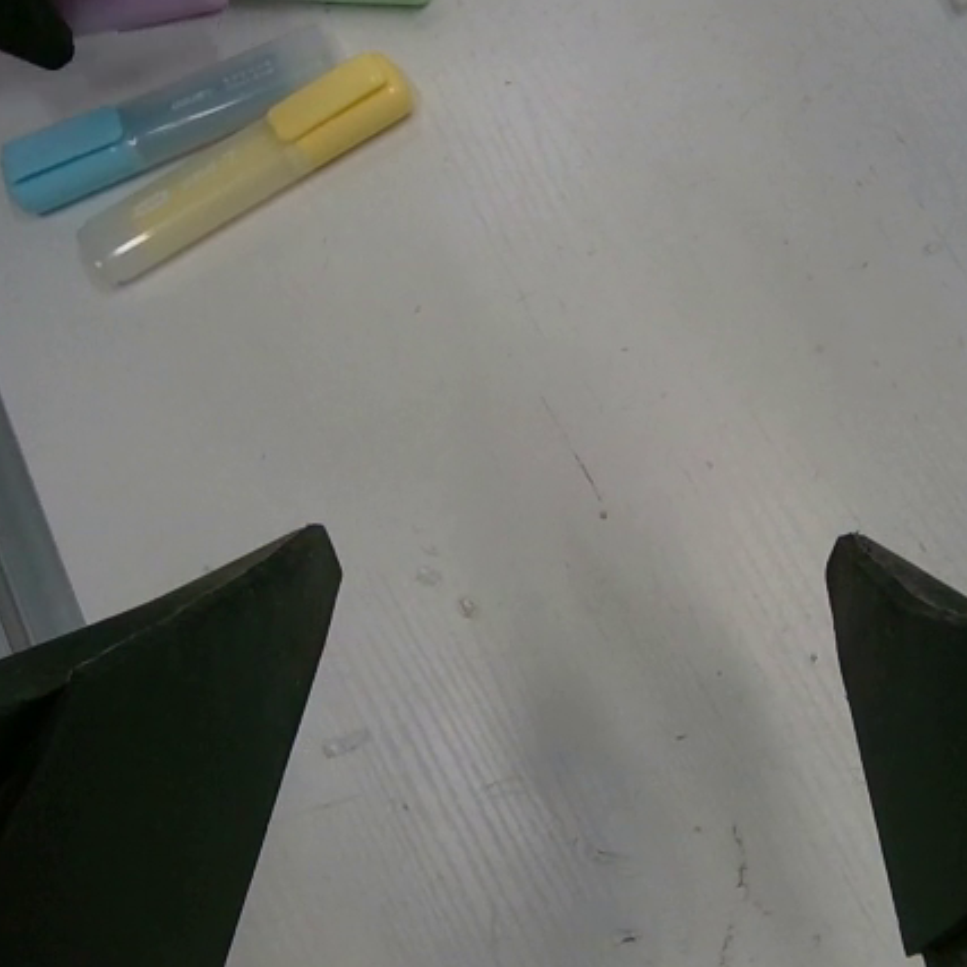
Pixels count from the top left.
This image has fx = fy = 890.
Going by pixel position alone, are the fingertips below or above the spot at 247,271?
below

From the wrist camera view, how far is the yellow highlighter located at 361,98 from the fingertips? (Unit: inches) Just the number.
8.1

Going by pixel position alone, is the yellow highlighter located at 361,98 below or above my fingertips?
above

